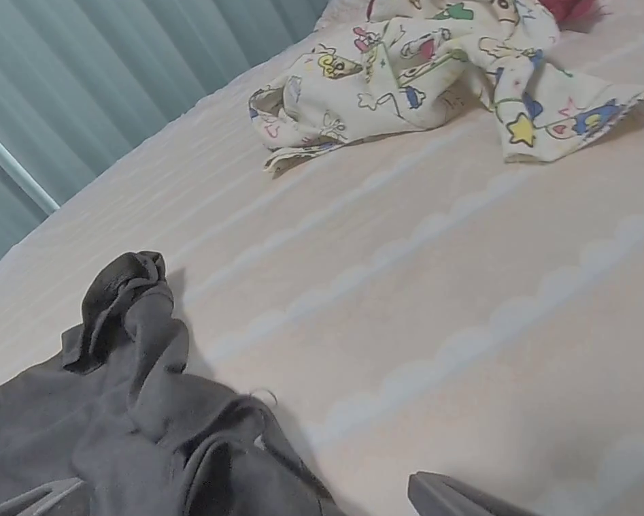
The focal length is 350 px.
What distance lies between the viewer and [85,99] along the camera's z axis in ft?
3.83

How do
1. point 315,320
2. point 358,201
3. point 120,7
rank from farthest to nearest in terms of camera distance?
point 120,7, point 358,201, point 315,320

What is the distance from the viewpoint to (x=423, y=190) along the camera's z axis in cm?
24.5

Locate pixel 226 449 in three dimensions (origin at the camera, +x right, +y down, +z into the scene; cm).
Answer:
(-4.0, 8.6, 13.9)

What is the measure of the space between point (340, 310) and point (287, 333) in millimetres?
33

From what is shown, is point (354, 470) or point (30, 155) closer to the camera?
point (354, 470)

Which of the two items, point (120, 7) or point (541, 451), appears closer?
point (541, 451)

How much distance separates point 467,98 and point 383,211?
148 mm

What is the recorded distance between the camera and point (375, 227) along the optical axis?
0.24 m

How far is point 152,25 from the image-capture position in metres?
1.15

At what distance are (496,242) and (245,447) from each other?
0.541 feet

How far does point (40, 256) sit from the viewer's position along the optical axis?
0.66 meters

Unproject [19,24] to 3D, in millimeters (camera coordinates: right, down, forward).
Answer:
(-1081, -966, 915)

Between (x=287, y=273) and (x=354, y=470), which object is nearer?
(x=354, y=470)

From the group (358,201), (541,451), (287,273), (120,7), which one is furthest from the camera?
(120,7)

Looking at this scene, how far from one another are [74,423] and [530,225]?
0.31 meters

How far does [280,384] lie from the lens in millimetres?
174

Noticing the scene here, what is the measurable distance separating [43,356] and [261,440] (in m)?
0.33

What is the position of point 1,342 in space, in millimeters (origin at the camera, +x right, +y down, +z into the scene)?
(-510, 124, 403)

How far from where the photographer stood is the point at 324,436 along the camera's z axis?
145 mm

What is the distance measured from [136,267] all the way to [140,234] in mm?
197

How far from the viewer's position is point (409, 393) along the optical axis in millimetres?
147

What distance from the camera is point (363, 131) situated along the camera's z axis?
1.057ft
